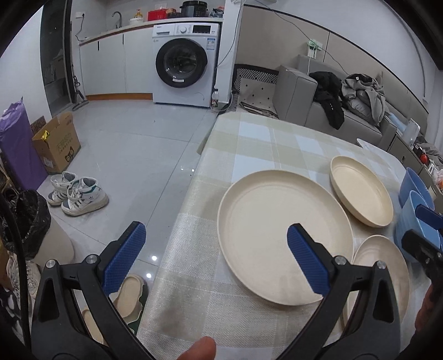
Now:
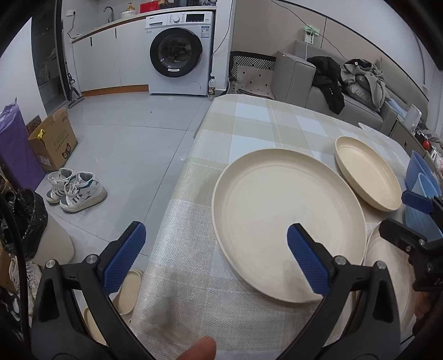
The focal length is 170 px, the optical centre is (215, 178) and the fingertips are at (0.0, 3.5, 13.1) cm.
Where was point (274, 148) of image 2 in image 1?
[274, 170]
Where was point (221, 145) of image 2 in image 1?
[225, 164]
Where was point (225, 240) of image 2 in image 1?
[227, 250]
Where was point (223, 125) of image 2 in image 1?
[227, 144]
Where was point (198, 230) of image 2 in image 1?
[204, 241]
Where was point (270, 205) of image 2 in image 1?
[267, 220]
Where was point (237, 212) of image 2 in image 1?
[237, 226]
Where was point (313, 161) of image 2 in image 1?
[308, 182]
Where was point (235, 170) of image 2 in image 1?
[238, 188]
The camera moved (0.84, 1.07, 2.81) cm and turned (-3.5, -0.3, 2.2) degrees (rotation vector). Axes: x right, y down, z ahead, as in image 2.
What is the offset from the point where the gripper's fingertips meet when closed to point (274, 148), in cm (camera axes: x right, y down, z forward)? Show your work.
Match in image 1: (274, 170)
Lens distortion: small
With the camera's turn undone = (274, 170) rotated by (3.5, 0.3, -2.2) degrees = (275, 157)
Shift in y = 157 − 148 = 9 px, too small to triangulate
Depth by eye ≈ 25.8 cm
Right of the camera ≈ 9.5 cm
Down from the camera ≈ -4.8 cm
Offset = (right, down, depth) − fingertips = (9.5, -4.8, 25.8) − (0.0, 3.5, 13.1) = (9.5, -8.3, 12.7) cm
Between the fingers? no
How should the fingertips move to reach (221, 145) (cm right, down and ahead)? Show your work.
Match in image 1: (225, 164)
Lens distortion: small
With the camera's turn undone = (225, 164) rotated by (3.5, 0.3, -2.2) degrees = (225, 153)
Shift in y = 153 − 145 = 8 px, too small to triangulate
Depth by eye ≈ 29.6 cm
Right of the camera = (x − centre x) × depth ÷ focal length = (221 − 215) × 29.6 ÷ 170 = 1.0 cm
Down from the camera = (y − centre y) × depth ÷ focal length = (145 − 178) × 29.6 ÷ 170 = -5.7 cm
Offset = (right, down, depth) − fingertips = (1.0, -5.7, 29.6) − (0.0, 3.5, 13.1) = (1.0, -9.2, 16.5) cm
Between the fingers? no
